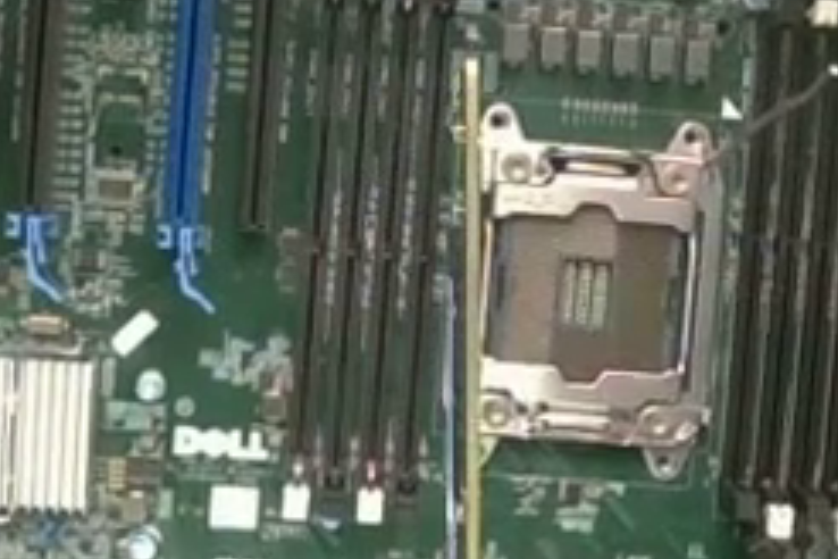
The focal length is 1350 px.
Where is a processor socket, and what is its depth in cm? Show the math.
Position in the image: (601, 277)
Edge pixels: (582, 443), (603, 147)
Size in the image = sqrt((603 - 582)^2 + (443 - 147)^2) = 297 px
Real size: about 8.4 cm
Distance = focal length * real size / size in the image = 1350 * 8.4 / 297 = 38.2 cm
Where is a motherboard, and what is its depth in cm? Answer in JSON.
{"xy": [427, 257], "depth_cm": 38.1}
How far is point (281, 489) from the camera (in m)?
0.383
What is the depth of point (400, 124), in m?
0.380
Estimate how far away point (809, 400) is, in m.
0.389
